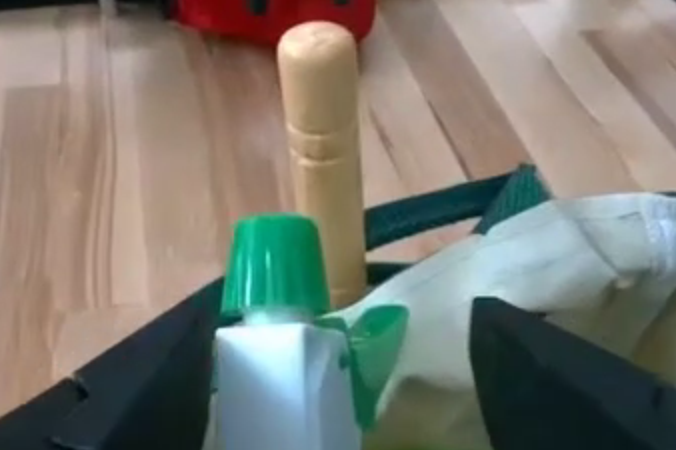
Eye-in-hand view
If someone said the green spray bottle at 279,363 is farther from the camera than the wooden tool handle, would they be right or wrong? -> wrong
If they were matching objects, which would take up fewer pixels in this wrist-camera shot, the green spray bottle at 279,363 or the wooden tool handle? -> the wooden tool handle
